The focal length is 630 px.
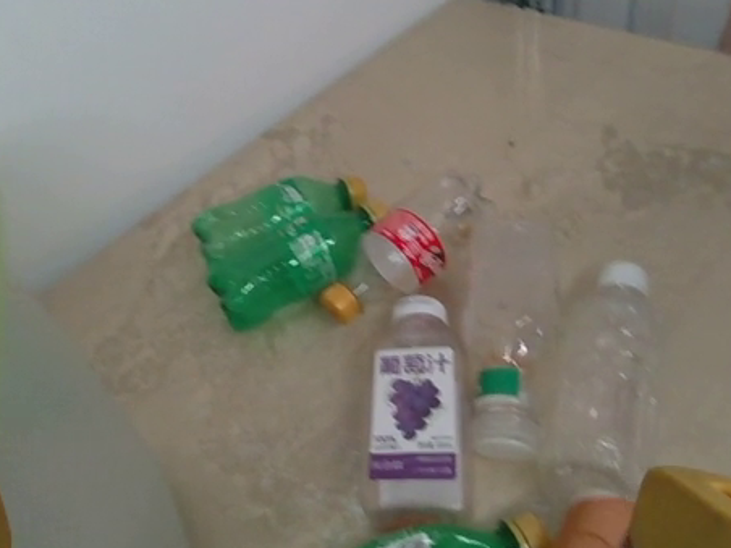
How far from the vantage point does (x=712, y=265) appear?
1.596 feet

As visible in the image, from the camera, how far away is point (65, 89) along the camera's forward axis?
0.555 meters

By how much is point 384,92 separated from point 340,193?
7.94 inches

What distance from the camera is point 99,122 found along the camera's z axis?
0.592 m

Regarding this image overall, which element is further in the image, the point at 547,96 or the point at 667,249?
the point at 547,96

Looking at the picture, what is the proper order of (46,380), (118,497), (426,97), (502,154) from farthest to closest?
(426,97) → (502,154) → (118,497) → (46,380)

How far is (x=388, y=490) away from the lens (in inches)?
14.84

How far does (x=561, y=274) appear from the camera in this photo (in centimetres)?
50.6

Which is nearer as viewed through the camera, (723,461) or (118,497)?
(118,497)

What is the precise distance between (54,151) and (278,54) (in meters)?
0.269

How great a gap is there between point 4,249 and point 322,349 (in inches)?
12.17

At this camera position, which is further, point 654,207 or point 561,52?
point 561,52

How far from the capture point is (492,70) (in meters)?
0.711

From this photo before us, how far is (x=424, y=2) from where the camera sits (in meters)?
0.815

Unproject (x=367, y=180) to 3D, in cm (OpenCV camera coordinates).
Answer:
(0.1, -9.3, 62.6)

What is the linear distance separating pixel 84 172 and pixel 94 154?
0.067ft

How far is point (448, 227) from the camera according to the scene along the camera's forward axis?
1.650ft

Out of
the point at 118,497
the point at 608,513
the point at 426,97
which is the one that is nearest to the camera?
the point at 118,497

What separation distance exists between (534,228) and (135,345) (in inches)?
13.53

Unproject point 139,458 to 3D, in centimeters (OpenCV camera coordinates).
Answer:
(-13.7, 11.2, 37.1)

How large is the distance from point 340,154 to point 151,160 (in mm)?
200

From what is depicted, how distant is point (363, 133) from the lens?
26.77 inches

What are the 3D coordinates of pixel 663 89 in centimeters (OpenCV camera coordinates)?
(28.7, -17.8, 63.2)
